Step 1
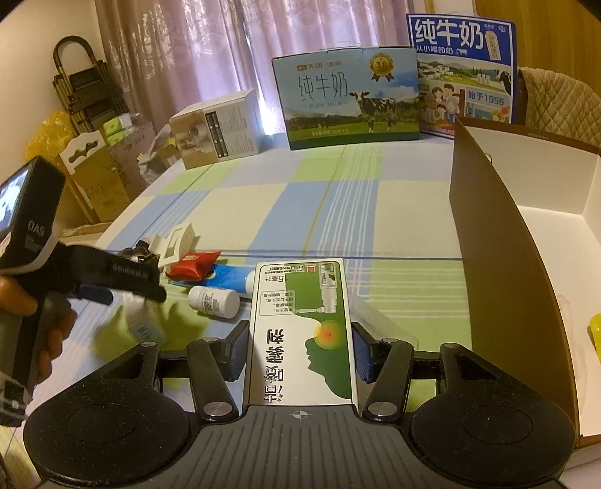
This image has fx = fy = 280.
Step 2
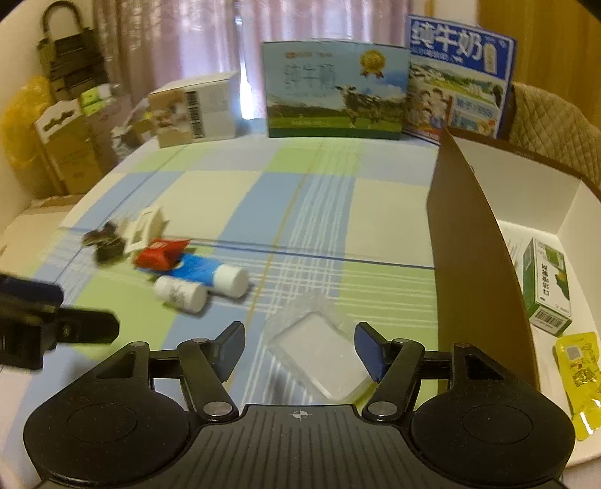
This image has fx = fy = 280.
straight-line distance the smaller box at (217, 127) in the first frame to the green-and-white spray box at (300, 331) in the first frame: 54.3 cm
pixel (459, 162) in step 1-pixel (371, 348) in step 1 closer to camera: Pixel (371, 348) in step 1
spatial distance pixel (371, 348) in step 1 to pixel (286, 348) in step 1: 3.8 cm
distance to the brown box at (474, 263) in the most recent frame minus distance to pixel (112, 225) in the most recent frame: -13.7 cm
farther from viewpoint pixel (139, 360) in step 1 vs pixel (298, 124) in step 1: Pixel (298, 124) in step 1
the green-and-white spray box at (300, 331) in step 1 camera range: 12.4 cm
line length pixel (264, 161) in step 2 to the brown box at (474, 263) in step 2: 38.2 cm
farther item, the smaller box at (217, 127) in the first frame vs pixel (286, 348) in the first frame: The smaller box at (217, 127) in the first frame
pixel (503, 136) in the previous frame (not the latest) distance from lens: 25.5 cm
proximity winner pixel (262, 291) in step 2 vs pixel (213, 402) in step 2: Pixel (213, 402) in step 2
